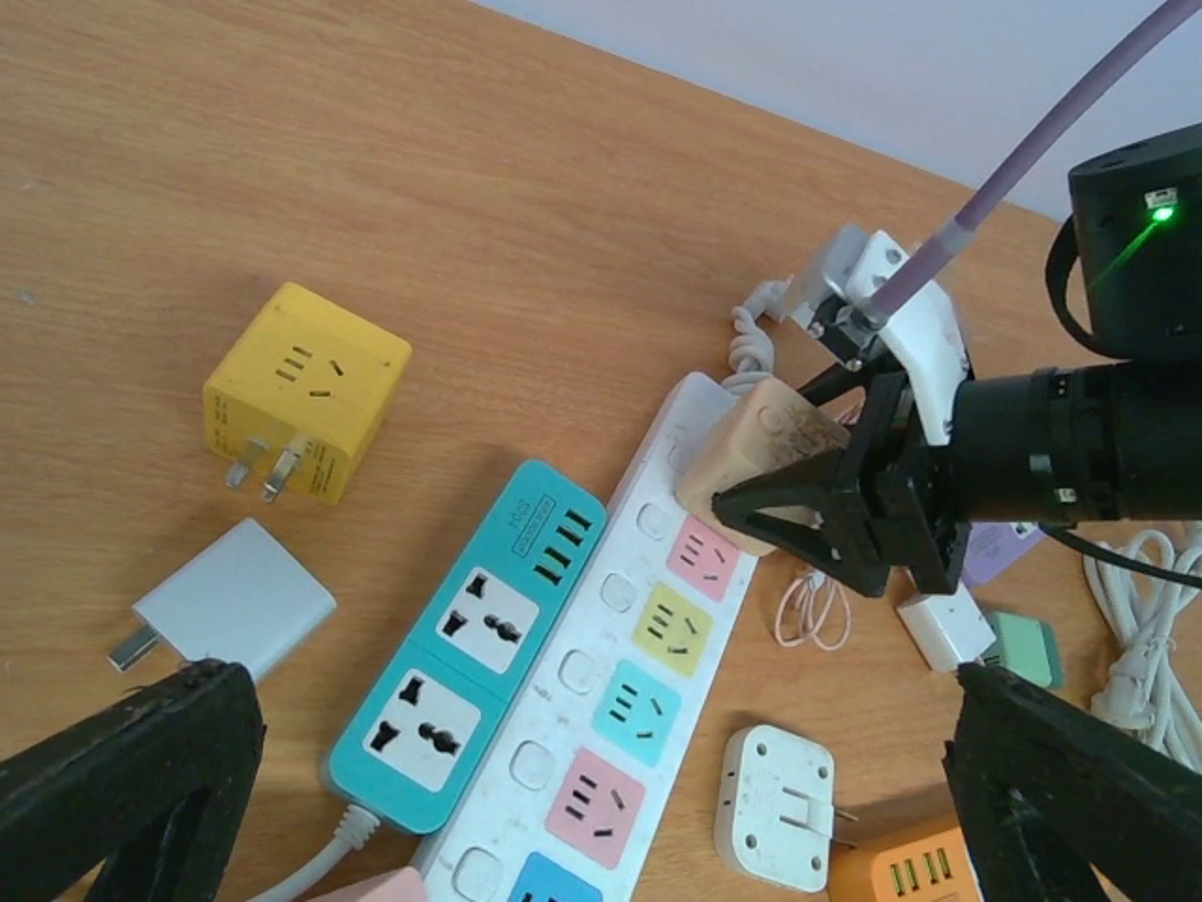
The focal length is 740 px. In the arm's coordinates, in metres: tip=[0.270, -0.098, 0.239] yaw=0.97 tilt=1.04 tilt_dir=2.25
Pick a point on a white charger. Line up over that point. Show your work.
White charger: at (245, 602)
Where the gripper would land: (350, 799)
Error right in the picture ≈ -0.049 m
Error up in the picture ≈ 0.064 m
Picture right, in the arm's axes = (cos(yaw), sin(yaw)) = (cos(0.97), sin(0.97)) = (0.565, 0.825)
Picture up, in the arm's axes = (-sin(yaw), cos(yaw)) = (-0.825, 0.565)
Move = error right * picture right + error up * picture up = -0.049 * (0.565, 0.825) + 0.064 * (-0.825, 0.565) = (-0.080, -0.004) m
New position = tip + move = (0.270, -0.098) + (-0.080, -0.004) = (0.190, -0.102) m
Distance to move = sqrt((-0.080)^2 + (-0.004)^2) = 0.080 m
Lined up before the move (within 0.02 m)? 0.080 >= 0.02, so no
